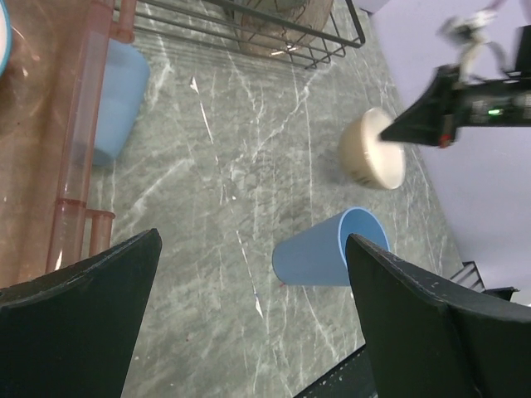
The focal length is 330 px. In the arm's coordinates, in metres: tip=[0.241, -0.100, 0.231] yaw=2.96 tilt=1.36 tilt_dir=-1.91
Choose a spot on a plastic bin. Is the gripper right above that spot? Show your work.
Plastic bin: at (75, 123)
Spot straight below the gripper: (125, 294)
Error right in the picture ~ -0.080 m
Error up in the picture ~ 0.064 m
Picture right, in the arm's axes = (cos(yaw), sin(yaw)) = (cos(2.96), sin(2.96)) = (-0.984, 0.181)
Picture up, in the arm's axes = (-sin(yaw), cos(yaw)) = (-0.181, -0.984)
Move = error right * picture right + error up * picture up = -0.080 * (-0.984, 0.181) + 0.064 * (-0.181, -0.984) = (0.067, -0.077) m
Target = tip + move = (0.241, -0.100) + (0.067, -0.077) = (0.308, -0.177) m
Length of the move = sqrt(0.067**2 + (-0.077)**2) = 0.102 m
Lined up (within 0.02 m)? 0.102 >= 0.02, so no
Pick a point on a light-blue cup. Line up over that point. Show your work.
Light-blue cup: at (332, 247)
Spot straight below the gripper: (125, 294)
Error right in the picture ~ 0.165 m
Error up in the picture ~ 0.051 m
Picture right, in the arm's axes = (cos(yaw), sin(yaw)) = (cos(2.96), sin(2.96)) = (-0.984, 0.181)
Picture up, in the arm's axes = (-sin(yaw), cos(yaw)) = (-0.181, -0.984)
Move = error right * picture right + error up * picture up = 0.165 * (-0.984, 0.181) + 0.051 * (-0.181, -0.984) = (-0.172, -0.020) m
Target = tip + move = (0.241, -0.100) + (-0.172, -0.020) = (0.069, -0.120) m
Length of the move = sqrt((-0.172)**2 + (-0.020)**2) = 0.173 m
Lined up before moving (within 0.02 m)? 0.173 >= 0.02, so no
